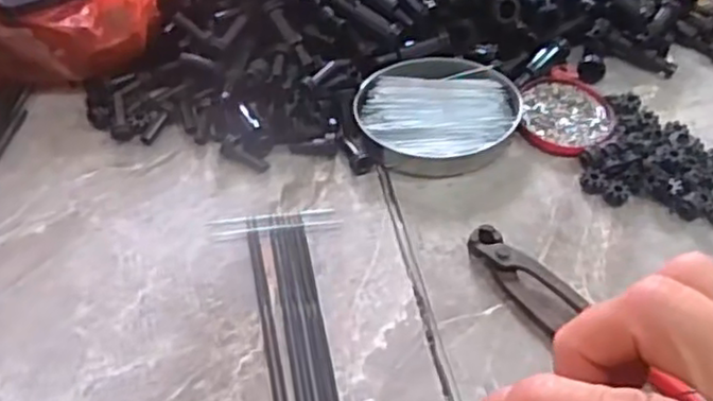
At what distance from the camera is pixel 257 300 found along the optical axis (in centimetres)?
48.3

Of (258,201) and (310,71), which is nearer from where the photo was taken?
(258,201)

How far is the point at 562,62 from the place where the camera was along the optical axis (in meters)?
0.63

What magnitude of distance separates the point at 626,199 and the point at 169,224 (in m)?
0.35

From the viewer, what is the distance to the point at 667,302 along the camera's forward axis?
186 millimetres

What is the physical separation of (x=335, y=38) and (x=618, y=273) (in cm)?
29.7

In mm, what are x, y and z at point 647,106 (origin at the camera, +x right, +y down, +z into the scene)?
(252, -81, 614)

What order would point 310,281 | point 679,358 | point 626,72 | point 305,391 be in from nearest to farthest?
point 679,358
point 305,391
point 310,281
point 626,72

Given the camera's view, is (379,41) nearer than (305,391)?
No

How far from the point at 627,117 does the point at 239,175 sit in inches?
12.65

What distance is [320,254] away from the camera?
50.5 cm

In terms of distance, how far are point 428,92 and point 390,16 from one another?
0.07 m

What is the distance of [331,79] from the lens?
0.59 metres

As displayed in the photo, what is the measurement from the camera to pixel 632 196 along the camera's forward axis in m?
0.55

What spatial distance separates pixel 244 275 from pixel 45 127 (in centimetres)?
21.6

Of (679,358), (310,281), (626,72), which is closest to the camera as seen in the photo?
(679,358)

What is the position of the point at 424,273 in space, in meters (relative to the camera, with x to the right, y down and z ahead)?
(0.048, 0.051, 0.503)

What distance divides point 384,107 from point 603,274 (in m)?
0.21

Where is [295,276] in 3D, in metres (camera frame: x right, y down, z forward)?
(-0.043, 0.053, 0.496)

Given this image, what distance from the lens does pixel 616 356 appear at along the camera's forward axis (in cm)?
19.6

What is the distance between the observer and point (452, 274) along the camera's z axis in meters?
0.50

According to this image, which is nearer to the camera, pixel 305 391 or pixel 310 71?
pixel 305 391

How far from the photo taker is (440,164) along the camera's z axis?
55.1cm
